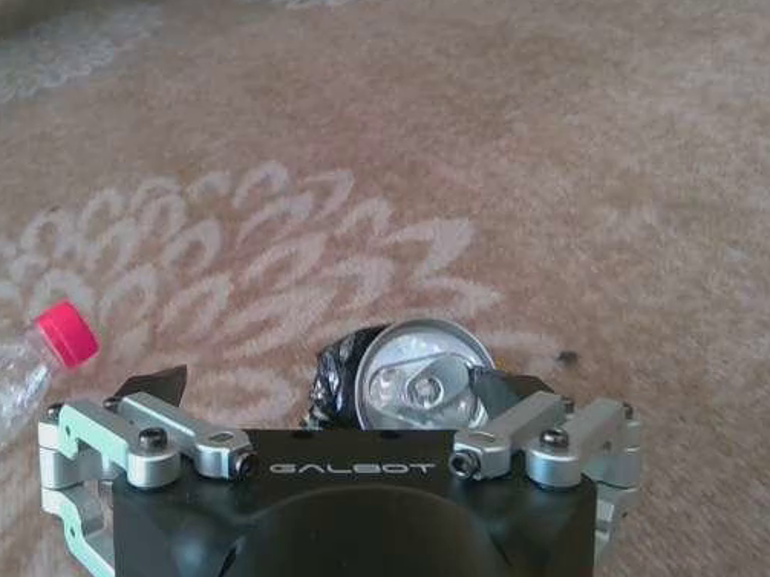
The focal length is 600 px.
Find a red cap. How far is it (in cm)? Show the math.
Location: (66, 334)
Edges: (49, 309), (86, 361)
Size in the image = sqrt((86 - 49)^2 + (361 - 309)^2) = 64 px
Actual size: about 3.1 cm
Distance = focal length * actual size / size in the image = 600 * 3.1 / 64 = 29.1 cm
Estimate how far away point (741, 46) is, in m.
0.43
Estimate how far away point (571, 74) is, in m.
0.45
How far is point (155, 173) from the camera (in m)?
0.47
